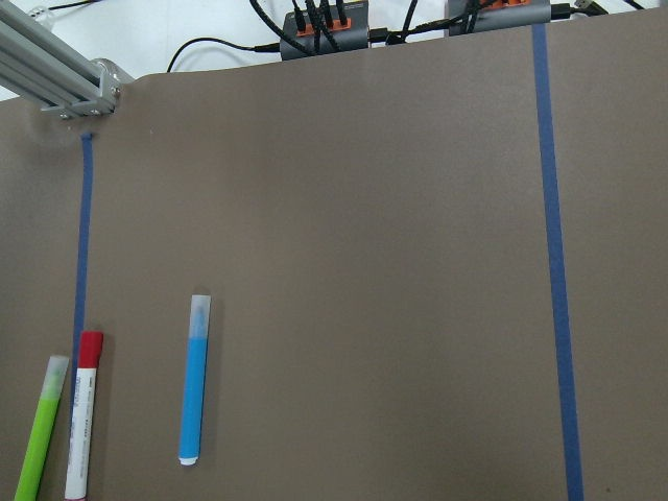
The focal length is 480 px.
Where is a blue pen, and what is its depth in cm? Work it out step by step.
Pixel: (194, 381)
Edges: (188, 466), (200, 295)
Span in the image = √((200 - 188)² + (466 - 295)²) = 171 px
Real span ≈ 13.3 cm
Distance = focal length · real span / span in the image = 480 · 13.3 / 171 = 37.3 cm
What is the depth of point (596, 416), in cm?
32.9
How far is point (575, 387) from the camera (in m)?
0.335
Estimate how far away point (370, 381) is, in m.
0.366
